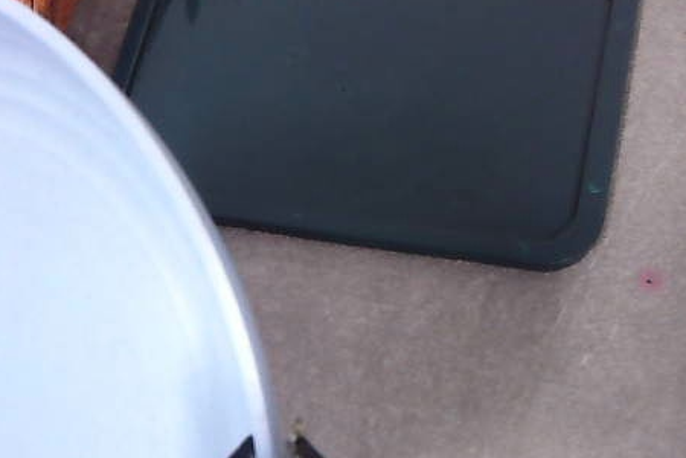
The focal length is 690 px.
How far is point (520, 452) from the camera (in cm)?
30.0
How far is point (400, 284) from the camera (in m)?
0.33
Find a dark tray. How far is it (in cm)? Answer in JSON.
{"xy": [384, 103], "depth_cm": 36.0}
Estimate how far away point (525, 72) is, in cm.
34.6
